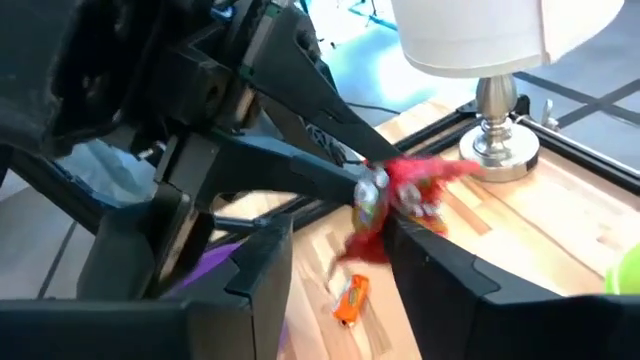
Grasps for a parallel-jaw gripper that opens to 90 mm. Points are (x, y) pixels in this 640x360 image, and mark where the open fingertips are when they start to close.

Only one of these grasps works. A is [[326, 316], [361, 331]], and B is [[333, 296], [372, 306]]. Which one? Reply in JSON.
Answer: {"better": "B", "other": "slips"}

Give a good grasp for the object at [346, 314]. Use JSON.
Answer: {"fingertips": [[336, 293], [370, 303]]}

